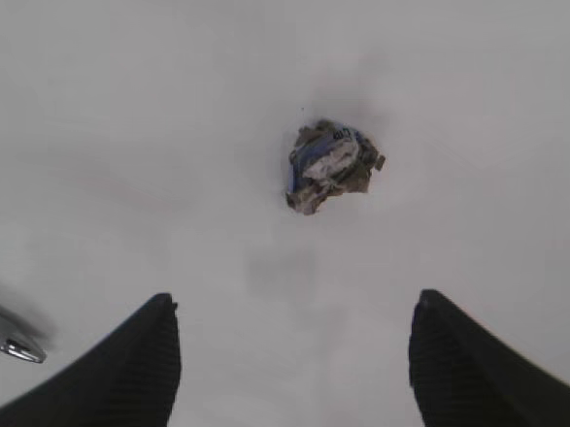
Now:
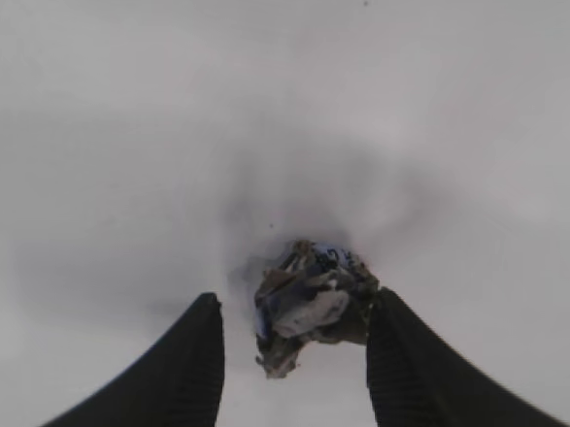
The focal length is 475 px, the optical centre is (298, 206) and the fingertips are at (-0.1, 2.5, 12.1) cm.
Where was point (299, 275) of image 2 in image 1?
[324, 135]
